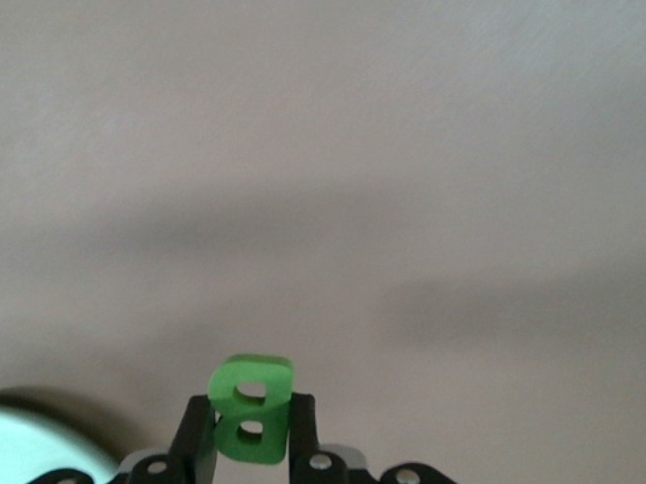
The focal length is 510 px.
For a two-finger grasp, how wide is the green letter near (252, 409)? The green letter near (252, 409): about 22 mm.
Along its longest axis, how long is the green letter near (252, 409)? 32 mm end to end.
